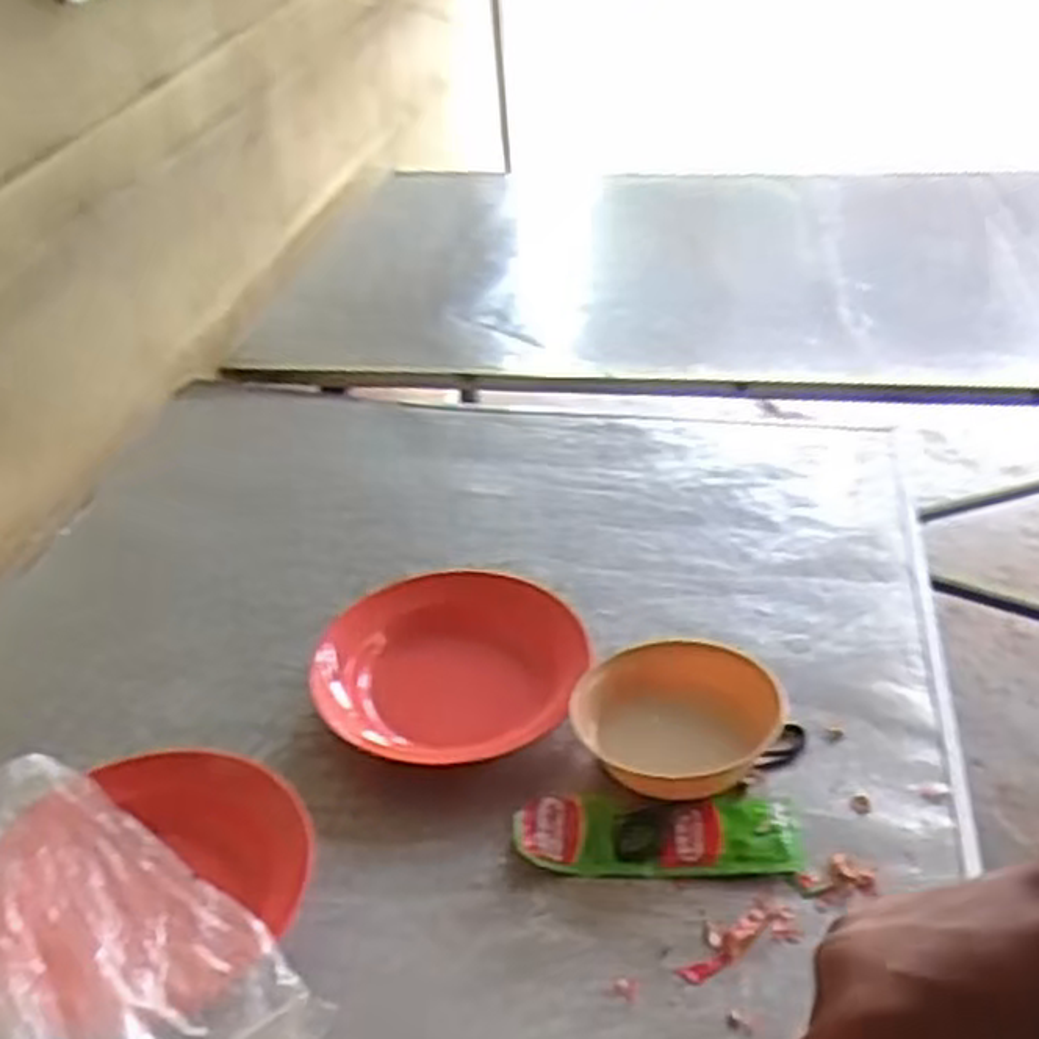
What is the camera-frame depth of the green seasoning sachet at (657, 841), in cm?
73.8
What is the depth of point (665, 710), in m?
0.77
